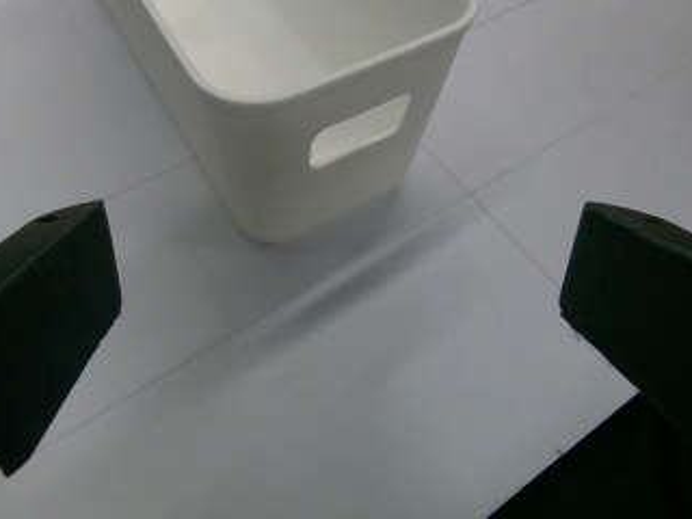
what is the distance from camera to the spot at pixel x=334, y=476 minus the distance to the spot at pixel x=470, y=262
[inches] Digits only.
-1.8
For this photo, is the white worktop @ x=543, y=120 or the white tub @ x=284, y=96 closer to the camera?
white tub
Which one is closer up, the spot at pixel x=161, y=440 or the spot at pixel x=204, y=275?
spot at pixel x=161, y=440
